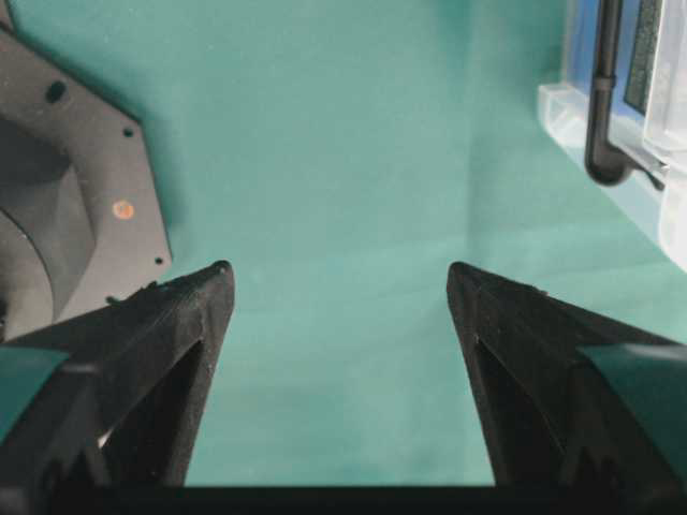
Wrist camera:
Which of the spot at pixel column 154, row 253 and the spot at pixel column 295, row 397 is at the greater distance from the camera? Answer: the spot at pixel column 295, row 397
Which of the spot at pixel column 404, row 303 and the spot at pixel column 418, row 479 is at the greater distance from the camera? Answer: the spot at pixel column 418, row 479
Which of the spot at pixel column 391, row 104 and the spot at pixel column 430, row 336 is at the greater distance from the camera? Answer: the spot at pixel column 430, row 336
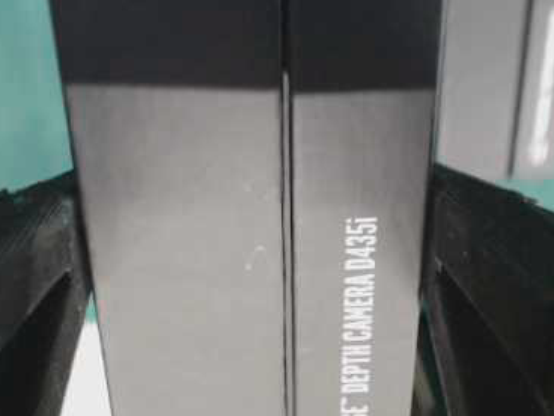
Which of the spot at pixel column 237, row 395 and the spot at pixel column 536, row 341 is at the greater distance from the camera? Answer: the spot at pixel column 237, row 395
Which of the spot at pixel column 274, row 68 and the spot at pixel column 143, row 332 is at the greater distance from the camera? Answer: the spot at pixel column 143, row 332
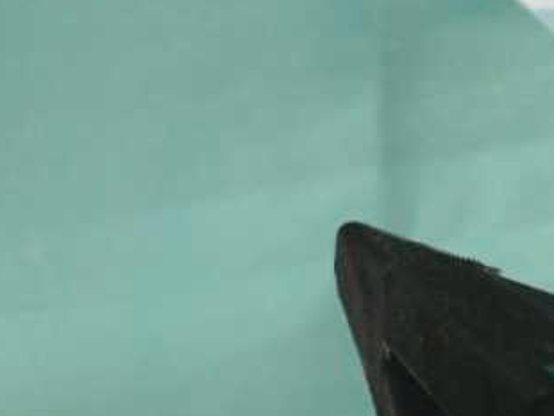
Which of the spot at pixel column 483, row 311 and the spot at pixel column 329, row 186 is at the greater distance from the camera? Answer: the spot at pixel column 329, row 186
Which of the spot at pixel column 435, row 163 and the spot at pixel column 440, row 382 is at the greater distance from the camera? Answer: the spot at pixel column 435, row 163
